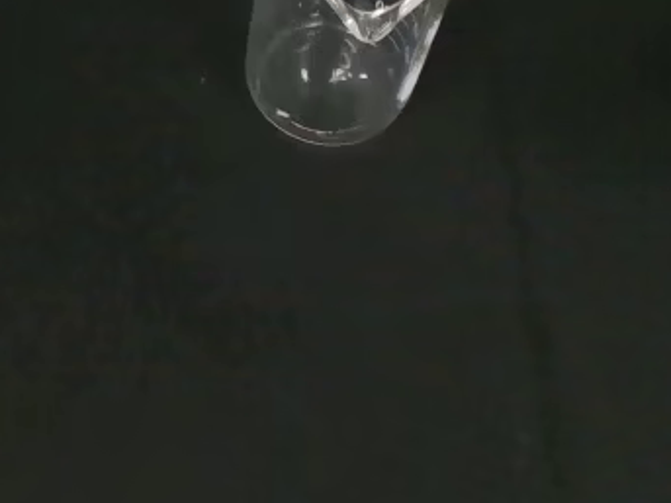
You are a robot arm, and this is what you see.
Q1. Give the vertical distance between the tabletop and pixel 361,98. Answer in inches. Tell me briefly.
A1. Pixel 361,98 is 1.0 inches above the tabletop.

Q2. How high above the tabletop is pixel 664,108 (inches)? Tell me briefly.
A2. Pixel 664,108 is 0.0 inches above the tabletop.

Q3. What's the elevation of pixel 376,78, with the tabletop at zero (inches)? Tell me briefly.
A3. Pixel 376,78 is 1.5 inches above the tabletop.

